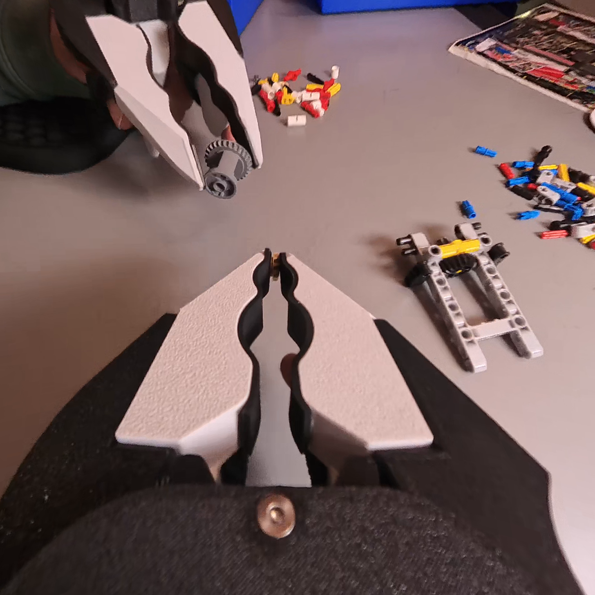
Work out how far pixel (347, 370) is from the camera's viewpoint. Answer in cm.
approx. 8.0 cm
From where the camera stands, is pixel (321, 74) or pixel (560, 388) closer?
pixel (560, 388)
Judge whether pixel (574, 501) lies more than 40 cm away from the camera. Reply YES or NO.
NO
